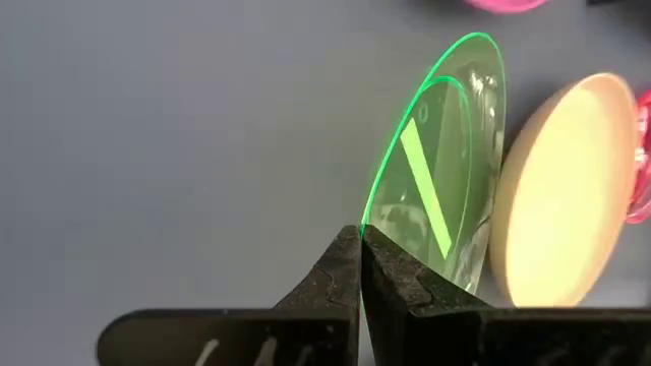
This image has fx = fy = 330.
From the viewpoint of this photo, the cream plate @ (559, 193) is 28.9 cm away.
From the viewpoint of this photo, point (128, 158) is 12.6 cm away.
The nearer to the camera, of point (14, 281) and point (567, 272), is point (14, 281).
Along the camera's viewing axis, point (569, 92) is 22.3 cm out.
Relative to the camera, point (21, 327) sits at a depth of 12.0 cm.
